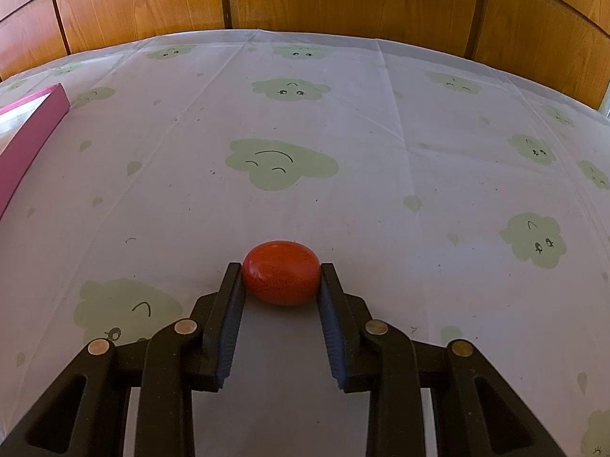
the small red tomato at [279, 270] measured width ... 3 centimeters
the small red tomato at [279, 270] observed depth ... 11 centimeters
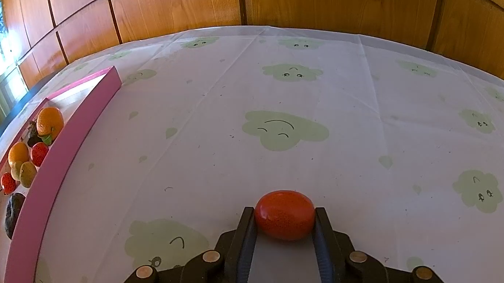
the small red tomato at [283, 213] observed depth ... 11 centimeters
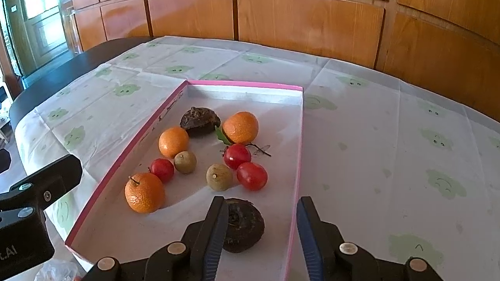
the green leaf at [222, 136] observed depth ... 28 centimeters
